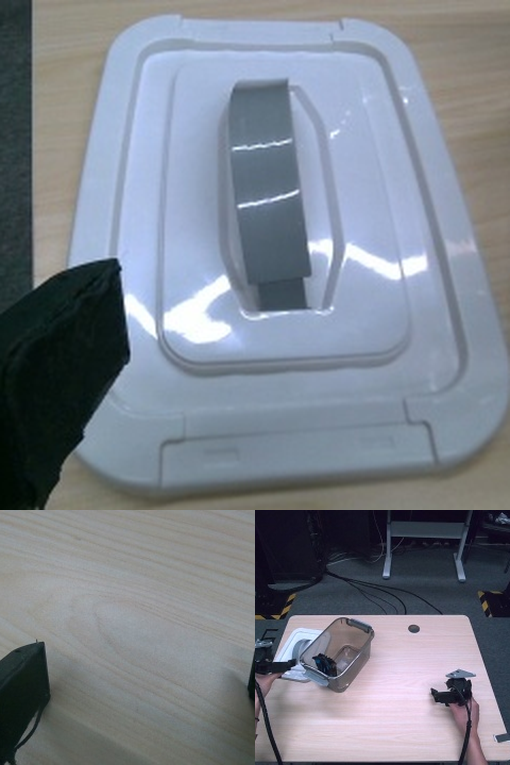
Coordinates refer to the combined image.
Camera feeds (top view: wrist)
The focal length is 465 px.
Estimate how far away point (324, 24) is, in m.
0.268
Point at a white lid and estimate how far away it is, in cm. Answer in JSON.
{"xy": [287, 246], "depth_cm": 16.9}
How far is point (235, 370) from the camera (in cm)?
17.0
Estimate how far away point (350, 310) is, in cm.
18.3
